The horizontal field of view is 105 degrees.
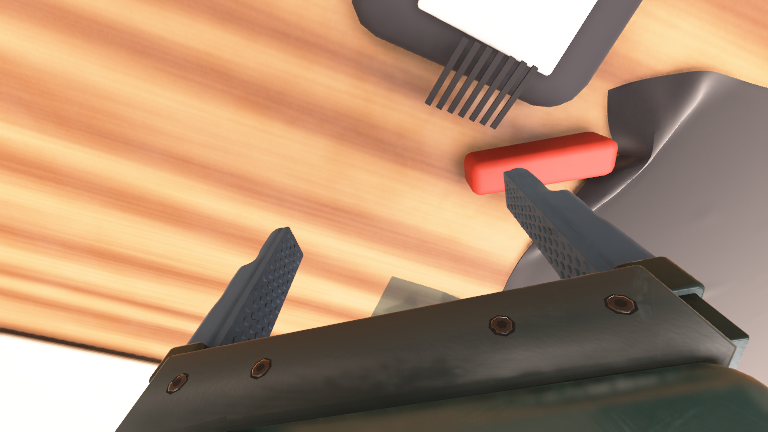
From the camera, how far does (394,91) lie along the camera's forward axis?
194 millimetres

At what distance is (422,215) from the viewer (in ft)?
0.782

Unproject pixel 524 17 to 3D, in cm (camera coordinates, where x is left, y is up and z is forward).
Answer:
(-6.5, 9.2, 13.7)

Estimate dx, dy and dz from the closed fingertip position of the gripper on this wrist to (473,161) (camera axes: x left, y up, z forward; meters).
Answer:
(-0.053, 0.036, 0.041)

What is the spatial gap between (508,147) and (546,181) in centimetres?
3.3

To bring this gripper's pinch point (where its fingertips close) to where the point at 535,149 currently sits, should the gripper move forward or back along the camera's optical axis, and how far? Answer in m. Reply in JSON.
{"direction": "forward", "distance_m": 0.037}

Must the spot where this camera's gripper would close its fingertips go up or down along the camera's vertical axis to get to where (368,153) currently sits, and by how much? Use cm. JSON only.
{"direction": "up", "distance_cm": 4.6}

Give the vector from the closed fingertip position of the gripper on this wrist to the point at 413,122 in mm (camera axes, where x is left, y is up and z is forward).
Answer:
(-15, 65, 51)

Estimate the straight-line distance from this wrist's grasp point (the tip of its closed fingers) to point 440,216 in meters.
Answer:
0.095

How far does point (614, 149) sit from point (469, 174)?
86mm

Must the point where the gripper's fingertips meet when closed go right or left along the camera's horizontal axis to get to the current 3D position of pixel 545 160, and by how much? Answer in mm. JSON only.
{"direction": "right", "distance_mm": 95}

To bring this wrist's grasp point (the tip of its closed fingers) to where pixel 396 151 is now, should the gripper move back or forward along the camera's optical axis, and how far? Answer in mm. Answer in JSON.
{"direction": "forward", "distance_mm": 61}

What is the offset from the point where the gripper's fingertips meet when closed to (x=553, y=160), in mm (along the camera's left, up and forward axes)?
(-100, 35, 31)

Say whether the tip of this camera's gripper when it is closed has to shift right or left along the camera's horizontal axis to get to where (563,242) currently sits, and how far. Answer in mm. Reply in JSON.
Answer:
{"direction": "right", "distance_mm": 51}

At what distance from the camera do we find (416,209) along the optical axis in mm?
236

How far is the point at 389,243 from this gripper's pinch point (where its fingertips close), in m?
0.102

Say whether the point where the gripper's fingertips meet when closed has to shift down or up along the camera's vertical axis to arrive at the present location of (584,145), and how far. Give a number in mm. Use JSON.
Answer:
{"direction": "up", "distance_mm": 44}

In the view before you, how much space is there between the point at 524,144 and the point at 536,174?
0.026 metres

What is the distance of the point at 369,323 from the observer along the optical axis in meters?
0.065

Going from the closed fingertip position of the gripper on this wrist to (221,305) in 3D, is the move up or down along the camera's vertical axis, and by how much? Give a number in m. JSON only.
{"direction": "down", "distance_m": 0.033}
